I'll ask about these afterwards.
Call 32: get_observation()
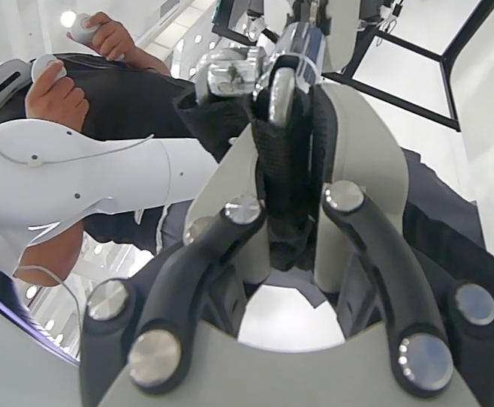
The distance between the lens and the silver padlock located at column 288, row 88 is 9.0 centimetres.
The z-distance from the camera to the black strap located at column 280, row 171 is 10.5 centimetres.
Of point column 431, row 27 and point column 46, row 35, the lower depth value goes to point column 431, row 27.
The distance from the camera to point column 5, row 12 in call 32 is 378.7 centimetres.
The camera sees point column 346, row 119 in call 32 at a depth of 9.7 centimetres.
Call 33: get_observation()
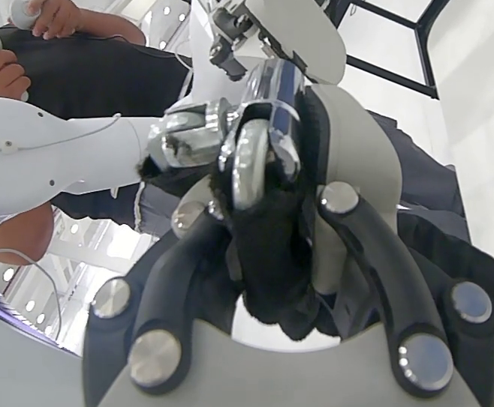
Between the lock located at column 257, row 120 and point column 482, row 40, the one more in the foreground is the lock located at column 257, row 120.
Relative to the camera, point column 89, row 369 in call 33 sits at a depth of 7.4 centimetres.
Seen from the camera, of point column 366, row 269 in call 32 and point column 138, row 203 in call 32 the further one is point column 138, row 203 in call 32.
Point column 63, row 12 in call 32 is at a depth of 437.7 centimetres.
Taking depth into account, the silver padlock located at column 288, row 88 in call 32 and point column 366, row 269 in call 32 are 4.7 centimetres apart.
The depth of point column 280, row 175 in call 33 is 8.5 centimetres.
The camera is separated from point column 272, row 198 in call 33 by 8.4 centimetres.
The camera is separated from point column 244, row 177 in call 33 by 8.3 centimetres.
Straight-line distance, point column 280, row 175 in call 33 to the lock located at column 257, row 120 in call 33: 1.5 centimetres.
